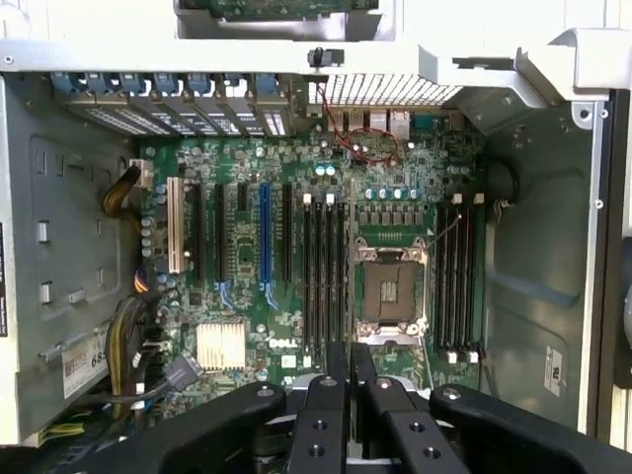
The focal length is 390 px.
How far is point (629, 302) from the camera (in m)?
0.25
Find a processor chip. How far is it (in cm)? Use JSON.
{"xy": [389, 281], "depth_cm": 36.8}
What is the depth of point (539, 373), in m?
0.28
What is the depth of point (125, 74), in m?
0.22
